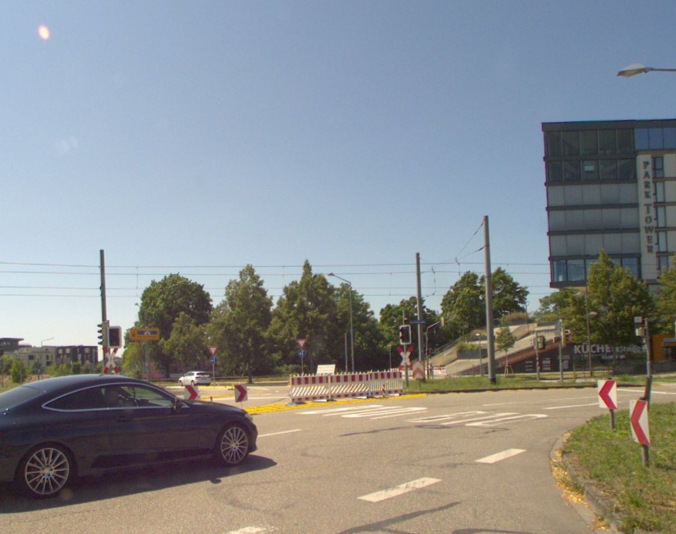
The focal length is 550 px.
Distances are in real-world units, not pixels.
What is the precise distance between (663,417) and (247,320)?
49301 mm

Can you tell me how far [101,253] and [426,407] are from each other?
22902 mm

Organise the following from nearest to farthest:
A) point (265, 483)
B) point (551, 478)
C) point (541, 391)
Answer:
point (265, 483) < point (551, 478) < point (541, 391)

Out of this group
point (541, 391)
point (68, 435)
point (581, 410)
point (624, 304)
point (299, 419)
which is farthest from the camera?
point (624, 304)

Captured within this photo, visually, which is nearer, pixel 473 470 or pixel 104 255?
pixel 473 470

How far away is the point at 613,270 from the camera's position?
57.6 metres

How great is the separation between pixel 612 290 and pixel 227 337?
36.5 meters

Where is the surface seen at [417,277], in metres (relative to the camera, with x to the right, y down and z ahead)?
(4.82, 0.86, 38.95)

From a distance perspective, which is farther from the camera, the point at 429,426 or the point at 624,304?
the point at 624,304

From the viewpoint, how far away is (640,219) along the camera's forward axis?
75.6m

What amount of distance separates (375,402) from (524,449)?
11126mm

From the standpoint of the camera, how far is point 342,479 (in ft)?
22.8

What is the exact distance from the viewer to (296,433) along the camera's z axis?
1131 cm

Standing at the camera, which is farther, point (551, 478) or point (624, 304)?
point (624, 304)

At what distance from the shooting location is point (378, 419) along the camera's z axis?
14.4 meters

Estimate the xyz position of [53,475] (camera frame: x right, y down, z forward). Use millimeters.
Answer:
(-3281, 2347, 5629)

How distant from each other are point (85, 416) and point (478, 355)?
230 feet

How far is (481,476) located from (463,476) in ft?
0.69

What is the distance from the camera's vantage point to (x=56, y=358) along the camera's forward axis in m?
70.8

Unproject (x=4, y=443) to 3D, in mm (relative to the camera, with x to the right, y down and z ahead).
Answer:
(-3585, 1832, 5184)

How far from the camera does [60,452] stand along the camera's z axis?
224 inches

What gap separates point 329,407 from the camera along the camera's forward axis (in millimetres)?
18036

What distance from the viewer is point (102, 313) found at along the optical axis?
31477 mm
